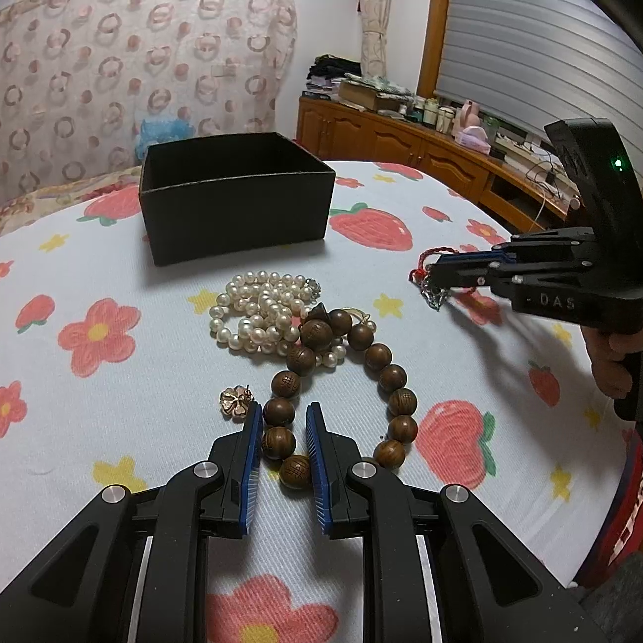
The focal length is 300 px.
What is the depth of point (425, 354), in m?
0.162
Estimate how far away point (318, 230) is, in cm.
21.5
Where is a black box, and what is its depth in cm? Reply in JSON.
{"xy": [236, 198], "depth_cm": 17.4}
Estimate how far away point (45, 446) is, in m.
0.106
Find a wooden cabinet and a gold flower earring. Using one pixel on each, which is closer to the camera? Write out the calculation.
Wooden cabinet: pixel (409, 144), depth: about 118.7 cm
Gold flower earring: pixel (236, 401), depth: about 13.1 cm
Comparison: 13.1 < 118.7
Answer: gold flower earring
